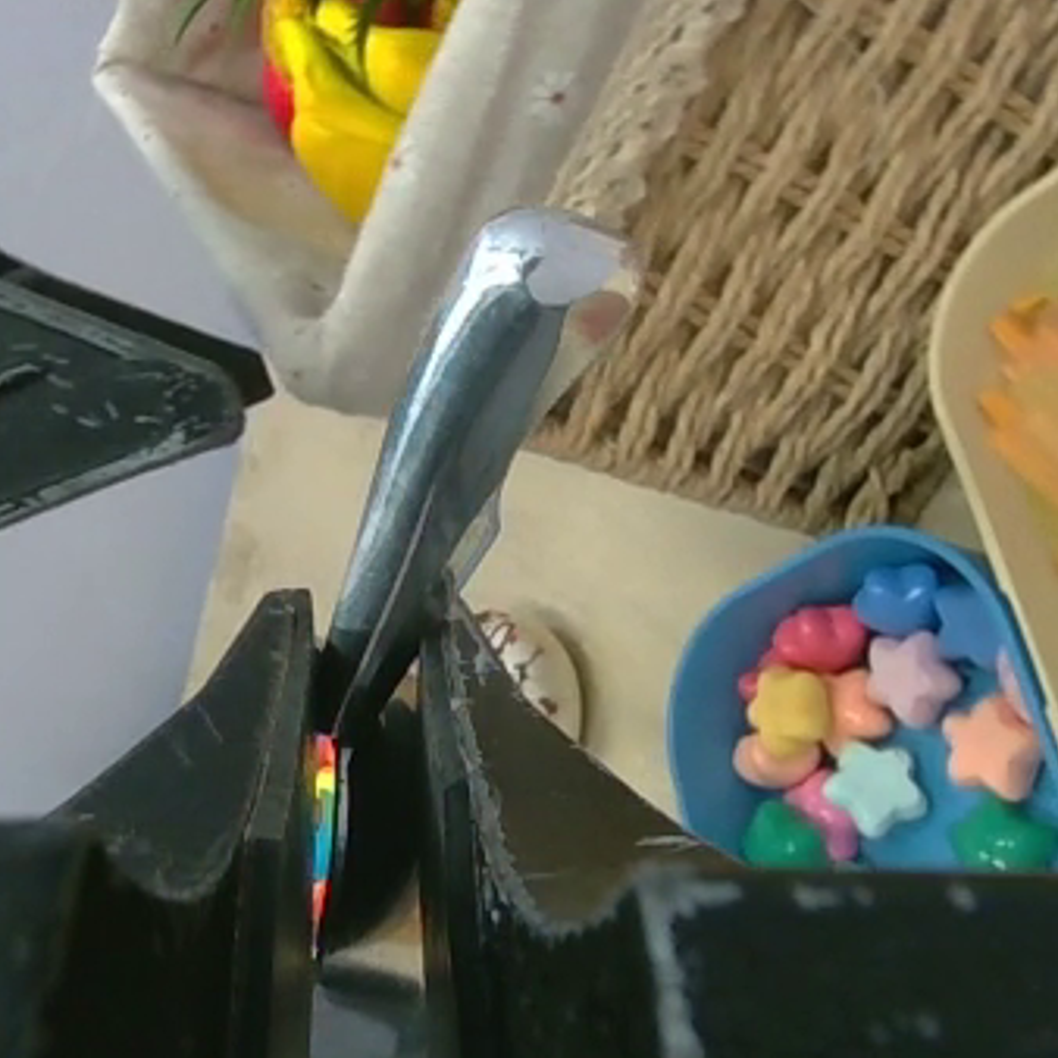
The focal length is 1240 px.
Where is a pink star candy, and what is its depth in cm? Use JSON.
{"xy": [915, 683], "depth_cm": 29.6}
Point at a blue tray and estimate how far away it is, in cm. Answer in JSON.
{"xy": [708, 715], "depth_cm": 33.5}
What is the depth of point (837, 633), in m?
0.316
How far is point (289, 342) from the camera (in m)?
0.250
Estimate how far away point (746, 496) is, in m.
0.304
